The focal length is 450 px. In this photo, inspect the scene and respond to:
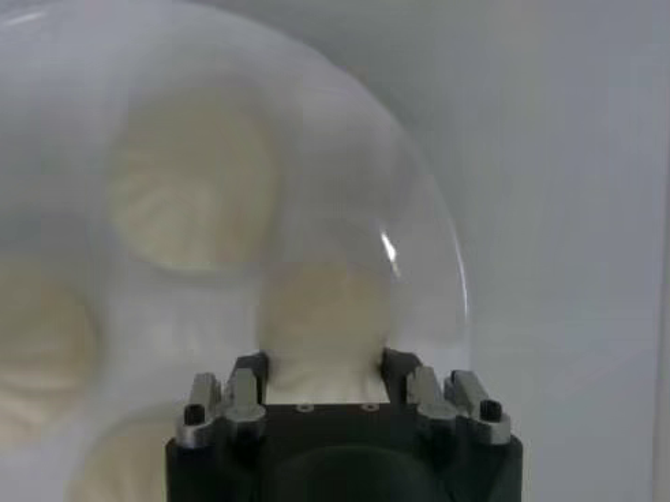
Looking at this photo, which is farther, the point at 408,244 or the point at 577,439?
the point at 577,439

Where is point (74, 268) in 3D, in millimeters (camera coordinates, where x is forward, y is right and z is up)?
(204, -123, -8)

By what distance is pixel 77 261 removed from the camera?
204 mm

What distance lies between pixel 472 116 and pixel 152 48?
18.4 cm

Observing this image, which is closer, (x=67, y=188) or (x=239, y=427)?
(x=239, y=427)

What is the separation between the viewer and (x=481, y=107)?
0.279 metres

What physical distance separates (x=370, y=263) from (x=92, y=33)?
170 mm

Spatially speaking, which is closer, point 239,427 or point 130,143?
point 239,427

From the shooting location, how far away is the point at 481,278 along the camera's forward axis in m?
0.285

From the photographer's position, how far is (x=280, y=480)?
0.125 metres

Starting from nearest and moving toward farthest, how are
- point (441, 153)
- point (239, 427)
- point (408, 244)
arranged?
point (239, 427) → point (408, 244) → point (441, 153)

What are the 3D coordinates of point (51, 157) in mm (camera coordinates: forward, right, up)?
(196, -129, 42)

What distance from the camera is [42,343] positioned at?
0.198 metres

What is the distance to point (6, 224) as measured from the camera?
0.630 ft

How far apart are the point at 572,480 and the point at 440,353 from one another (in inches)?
6.27

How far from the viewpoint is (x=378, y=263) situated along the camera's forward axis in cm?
24.8

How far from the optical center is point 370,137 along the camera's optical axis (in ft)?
0.758

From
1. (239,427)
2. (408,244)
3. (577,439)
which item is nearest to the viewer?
(239,427)

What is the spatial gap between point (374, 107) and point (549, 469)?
26.9 centimetres

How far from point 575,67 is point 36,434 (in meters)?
0.371

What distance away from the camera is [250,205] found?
0.230 meters

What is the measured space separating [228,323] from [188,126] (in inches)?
3.97

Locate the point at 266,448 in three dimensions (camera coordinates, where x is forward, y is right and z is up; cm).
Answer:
(14.0, -2.2, -6.3)
